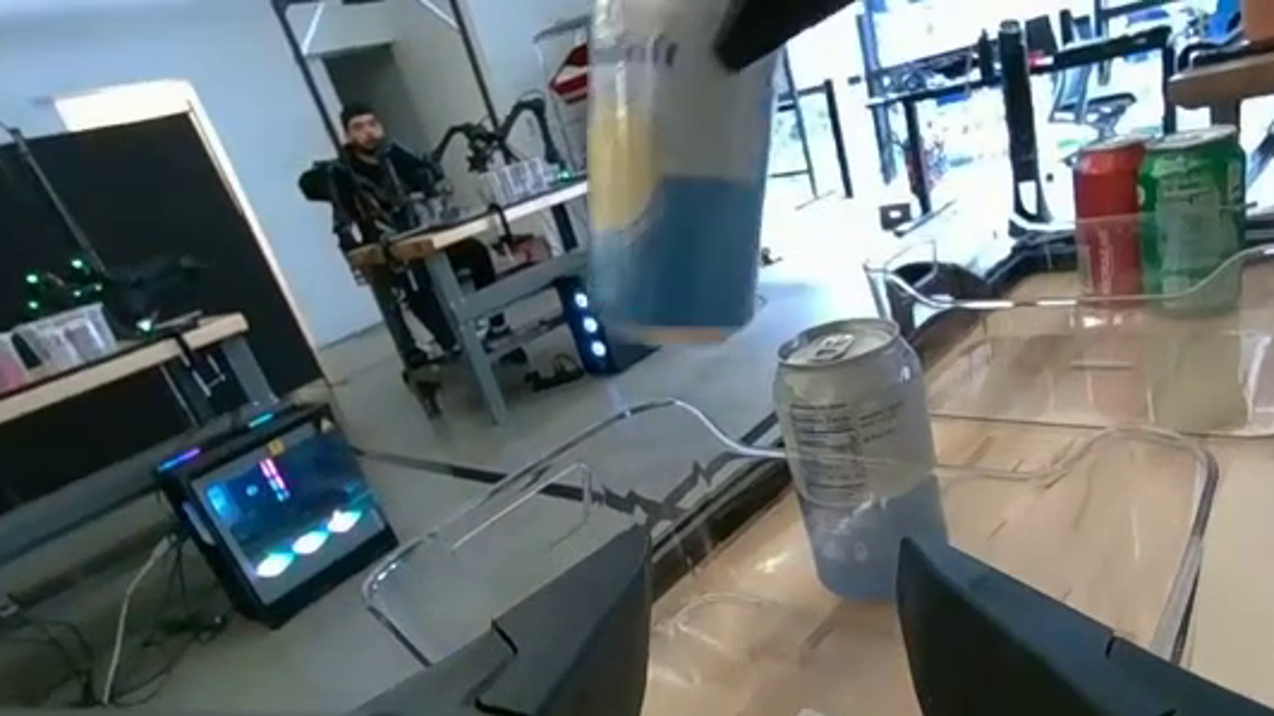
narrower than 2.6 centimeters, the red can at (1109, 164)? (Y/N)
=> N
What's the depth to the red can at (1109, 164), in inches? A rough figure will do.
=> Depth: 23 inches.
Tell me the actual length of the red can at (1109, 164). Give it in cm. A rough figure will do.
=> My estimate is 12 centimeters.
